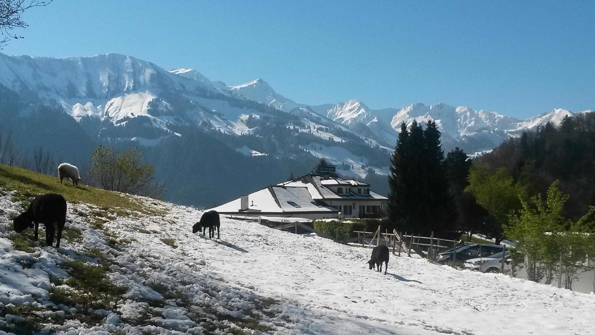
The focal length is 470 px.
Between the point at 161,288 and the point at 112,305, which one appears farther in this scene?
the point at 161,288

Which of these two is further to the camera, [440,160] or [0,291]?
[440,160]

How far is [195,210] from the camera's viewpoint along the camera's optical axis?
35281mm

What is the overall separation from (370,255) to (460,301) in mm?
12414

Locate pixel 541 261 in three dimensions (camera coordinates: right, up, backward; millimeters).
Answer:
(12929, -5001, -24906)

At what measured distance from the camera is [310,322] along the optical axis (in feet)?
33.5

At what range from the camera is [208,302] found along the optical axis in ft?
33.9

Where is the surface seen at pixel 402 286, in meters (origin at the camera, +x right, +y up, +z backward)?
(4.17, -4.71, -18.67)

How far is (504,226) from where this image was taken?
31891mm

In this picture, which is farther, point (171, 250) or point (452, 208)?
point (452, 208)

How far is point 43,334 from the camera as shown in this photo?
22.7 ft

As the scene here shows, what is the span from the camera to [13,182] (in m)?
20.4

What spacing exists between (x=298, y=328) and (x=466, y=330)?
5.25 m

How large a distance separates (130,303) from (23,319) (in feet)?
6.88

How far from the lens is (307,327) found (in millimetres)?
9820

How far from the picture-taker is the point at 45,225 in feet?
37.7

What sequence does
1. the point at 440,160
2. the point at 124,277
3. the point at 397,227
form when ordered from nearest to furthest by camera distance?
1. the point at 124,277
2. the point at 397,227
3. the point at 440,160

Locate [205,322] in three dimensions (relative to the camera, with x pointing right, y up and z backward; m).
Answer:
(-1.75, -2.95, -8.91)

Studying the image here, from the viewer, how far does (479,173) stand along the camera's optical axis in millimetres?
77812

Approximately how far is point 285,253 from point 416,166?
40.4 m

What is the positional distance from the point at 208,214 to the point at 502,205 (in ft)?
188

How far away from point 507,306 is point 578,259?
9.80m

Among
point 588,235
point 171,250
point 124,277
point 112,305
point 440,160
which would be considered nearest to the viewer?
point 112,305
